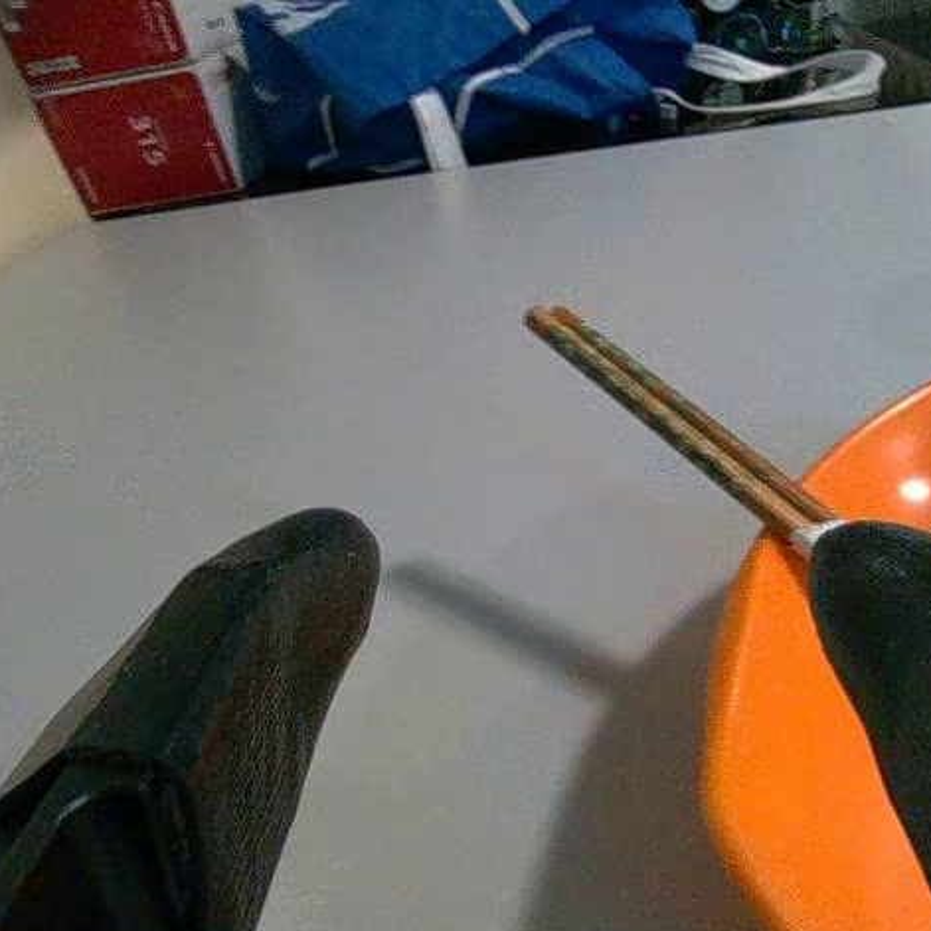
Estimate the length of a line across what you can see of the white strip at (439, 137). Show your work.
Real size: about 6.2 cm
Edge pixels: (424, 91), (450, 169)
Apparent size = sqrt((450 - 424)^2 + (169 - 91)^2) = 82 px
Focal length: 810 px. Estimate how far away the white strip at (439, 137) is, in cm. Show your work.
Distance from the camera = focal length * real size / apparent size = 810 * 6.2 / 82 = 61.2 cm
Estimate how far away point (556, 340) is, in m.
0.21
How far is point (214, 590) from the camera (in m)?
0.07
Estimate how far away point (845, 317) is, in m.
0.37
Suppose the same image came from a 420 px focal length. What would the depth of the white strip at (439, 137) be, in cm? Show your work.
Distance from the camera = focal length * real size / apparent size = 420 * 6.2 / 82 = 31.8 cm
